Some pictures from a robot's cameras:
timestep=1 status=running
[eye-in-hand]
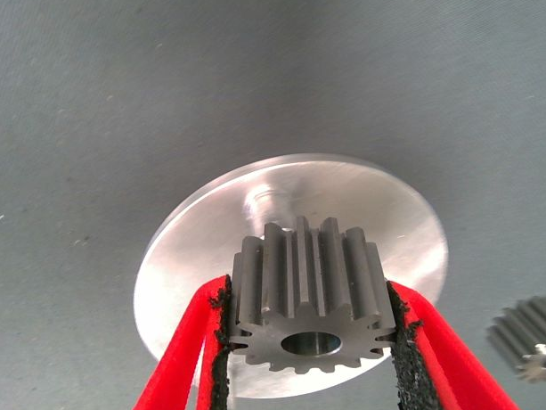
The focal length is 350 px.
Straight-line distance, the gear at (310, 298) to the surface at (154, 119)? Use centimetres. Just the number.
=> 7.1
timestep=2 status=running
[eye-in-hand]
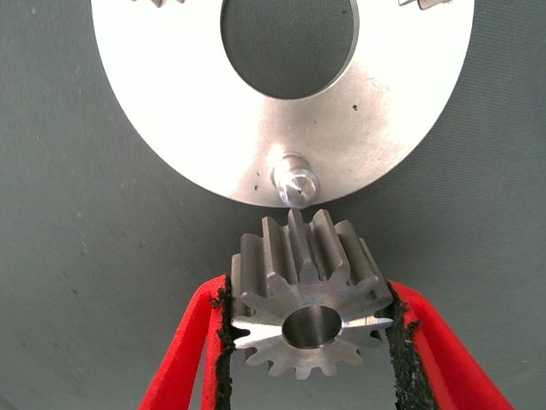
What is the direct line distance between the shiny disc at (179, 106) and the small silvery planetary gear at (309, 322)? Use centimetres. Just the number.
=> 8.9
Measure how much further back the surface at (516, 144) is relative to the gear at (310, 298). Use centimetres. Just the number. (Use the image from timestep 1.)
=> 5.7
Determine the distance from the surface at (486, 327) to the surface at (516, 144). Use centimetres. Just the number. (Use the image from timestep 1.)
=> 10.9
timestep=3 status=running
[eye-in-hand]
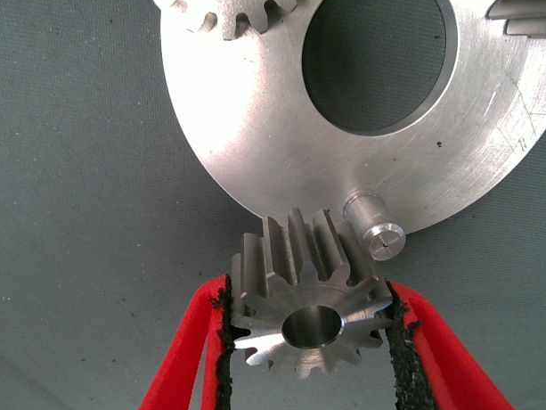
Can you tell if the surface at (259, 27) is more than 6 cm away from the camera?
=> Yes
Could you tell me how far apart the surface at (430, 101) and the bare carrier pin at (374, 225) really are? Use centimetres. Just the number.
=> 4.9
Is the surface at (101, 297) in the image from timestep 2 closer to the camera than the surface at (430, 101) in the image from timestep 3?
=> No
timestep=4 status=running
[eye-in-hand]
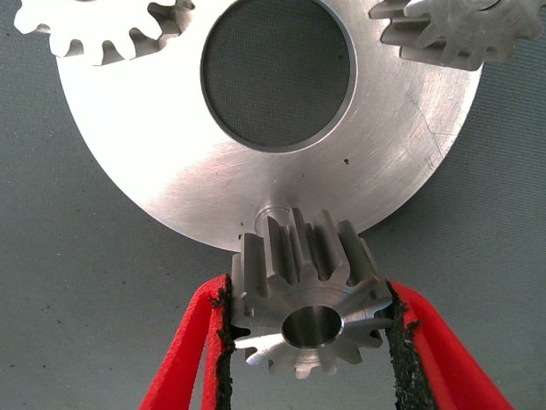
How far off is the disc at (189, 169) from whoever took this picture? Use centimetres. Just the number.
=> 12.3
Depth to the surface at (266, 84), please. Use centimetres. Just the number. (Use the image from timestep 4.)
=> 11.8
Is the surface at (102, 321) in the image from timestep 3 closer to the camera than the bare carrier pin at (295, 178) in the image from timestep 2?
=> No
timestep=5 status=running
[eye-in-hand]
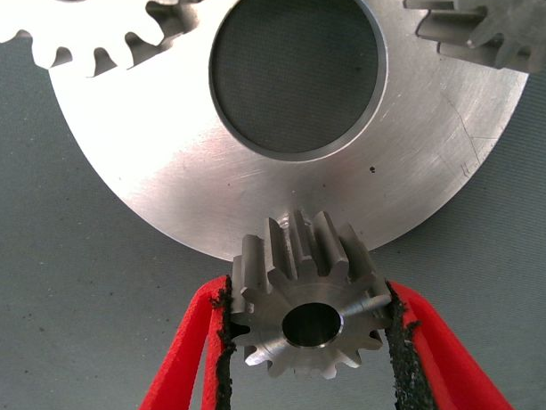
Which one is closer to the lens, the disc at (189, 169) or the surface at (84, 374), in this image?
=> disc at (189, 169)
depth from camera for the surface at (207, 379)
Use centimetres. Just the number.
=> 6.7
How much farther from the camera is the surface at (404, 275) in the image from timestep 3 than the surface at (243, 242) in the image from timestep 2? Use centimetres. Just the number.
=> 6.1
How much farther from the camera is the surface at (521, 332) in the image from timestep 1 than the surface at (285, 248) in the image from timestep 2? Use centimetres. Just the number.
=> 9.0
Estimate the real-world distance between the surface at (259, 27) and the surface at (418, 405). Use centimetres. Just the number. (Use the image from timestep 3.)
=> 8.9
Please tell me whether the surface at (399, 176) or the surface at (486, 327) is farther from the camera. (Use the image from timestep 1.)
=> surface at (486, 327)
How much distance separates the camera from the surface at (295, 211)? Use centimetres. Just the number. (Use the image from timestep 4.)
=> 9.8
